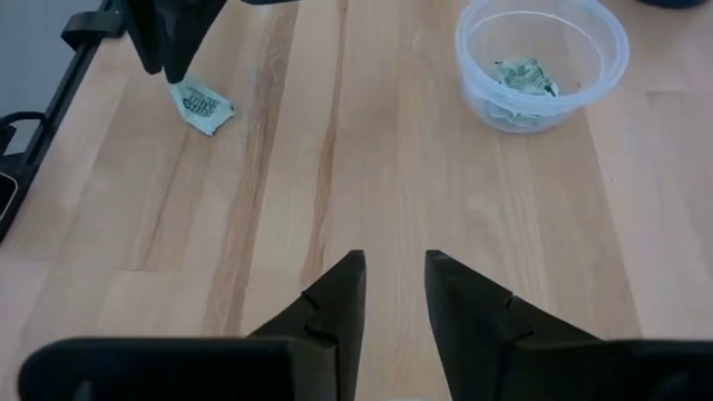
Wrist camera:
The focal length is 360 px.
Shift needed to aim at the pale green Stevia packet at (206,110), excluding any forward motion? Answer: 132 mm left; 24 mm up
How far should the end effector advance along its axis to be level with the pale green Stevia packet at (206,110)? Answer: Approx. 197 mm
